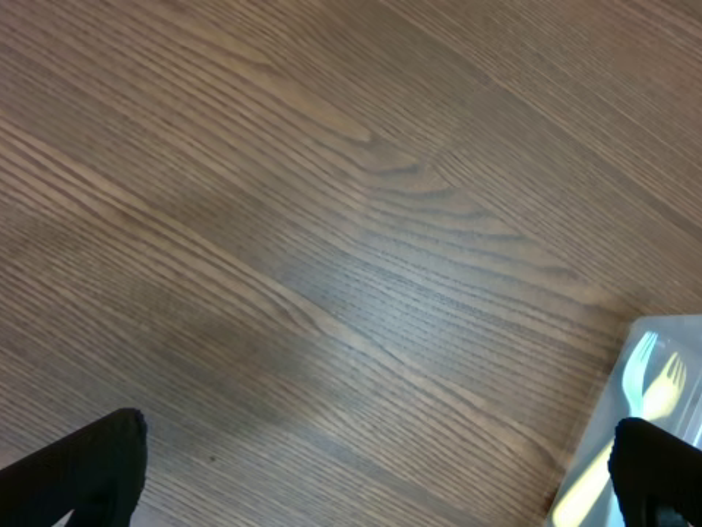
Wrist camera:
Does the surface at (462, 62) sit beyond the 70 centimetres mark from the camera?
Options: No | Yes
No
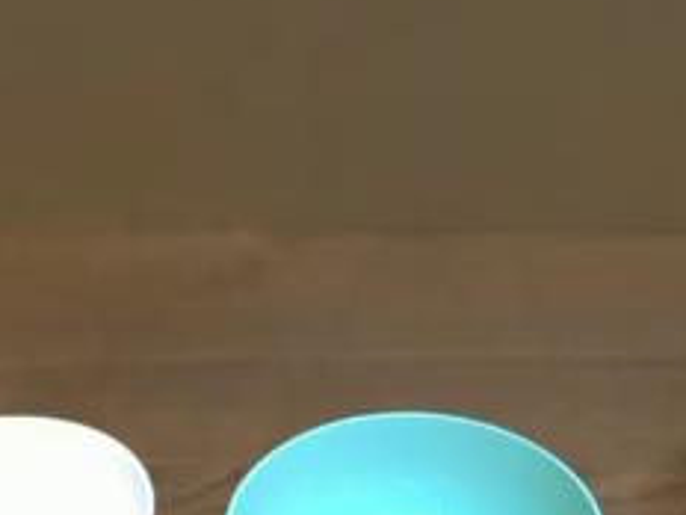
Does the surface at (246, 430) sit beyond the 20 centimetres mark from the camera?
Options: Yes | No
Yes
